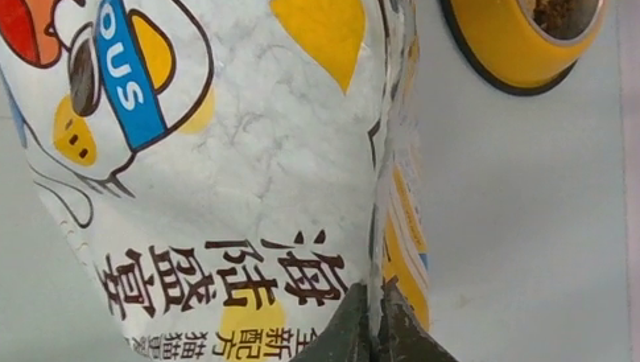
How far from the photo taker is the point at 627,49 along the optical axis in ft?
2.048

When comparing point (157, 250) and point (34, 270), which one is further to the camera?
point (34, 270)

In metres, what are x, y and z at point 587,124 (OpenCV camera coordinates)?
(0.286, -0.060, 0.587)

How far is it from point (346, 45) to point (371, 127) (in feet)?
0.071

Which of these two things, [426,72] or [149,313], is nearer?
[149,313]

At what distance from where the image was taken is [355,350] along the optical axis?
0.096m

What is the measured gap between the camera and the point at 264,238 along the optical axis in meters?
0.171

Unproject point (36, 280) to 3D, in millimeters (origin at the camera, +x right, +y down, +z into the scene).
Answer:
(-151, 54, 315)

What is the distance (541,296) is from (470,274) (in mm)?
109

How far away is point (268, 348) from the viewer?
18.2cm

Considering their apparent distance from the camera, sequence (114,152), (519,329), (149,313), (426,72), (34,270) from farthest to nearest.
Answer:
(519,329) → (426,72) → (34,270) → (149,313) → (114,152)

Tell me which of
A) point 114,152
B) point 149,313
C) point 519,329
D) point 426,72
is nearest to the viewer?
point 114,152

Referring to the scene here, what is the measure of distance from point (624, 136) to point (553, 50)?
0.215 m

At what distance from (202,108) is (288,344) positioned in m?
0.076

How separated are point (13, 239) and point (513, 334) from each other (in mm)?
419

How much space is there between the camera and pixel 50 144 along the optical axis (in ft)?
0.638

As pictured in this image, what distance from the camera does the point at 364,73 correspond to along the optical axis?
150 millimetres

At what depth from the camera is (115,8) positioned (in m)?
0.163

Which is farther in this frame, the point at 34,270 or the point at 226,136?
the point at 34,270

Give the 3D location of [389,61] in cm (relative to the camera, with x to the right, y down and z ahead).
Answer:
(1.9, -3.1, 15.1)

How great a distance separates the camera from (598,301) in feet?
1.962

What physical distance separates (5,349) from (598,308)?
56.0 cm

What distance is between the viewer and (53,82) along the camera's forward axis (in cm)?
18.5
